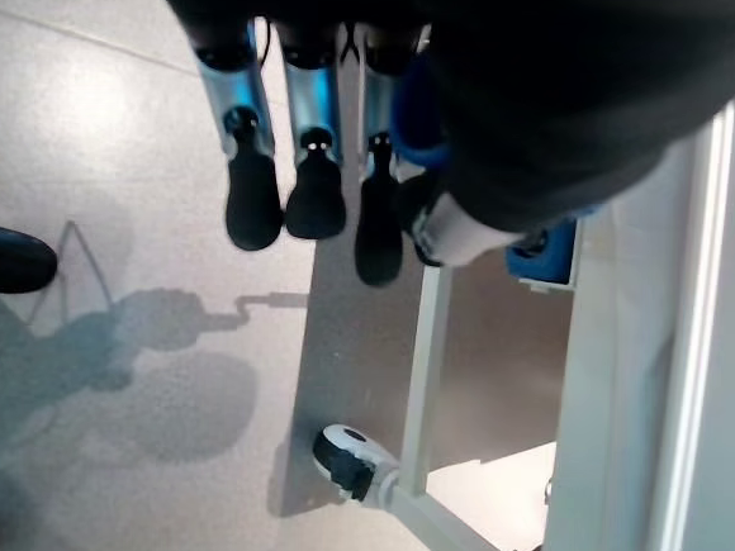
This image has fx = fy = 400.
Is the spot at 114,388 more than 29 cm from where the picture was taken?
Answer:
Yes
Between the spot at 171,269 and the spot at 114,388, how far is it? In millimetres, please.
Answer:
~165 mm
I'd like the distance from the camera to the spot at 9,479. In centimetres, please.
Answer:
~44.2 cm
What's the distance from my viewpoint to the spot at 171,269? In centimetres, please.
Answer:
~53.2 cm
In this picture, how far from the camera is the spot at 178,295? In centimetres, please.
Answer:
~53.8 cm
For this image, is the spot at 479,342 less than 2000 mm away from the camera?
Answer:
Yes
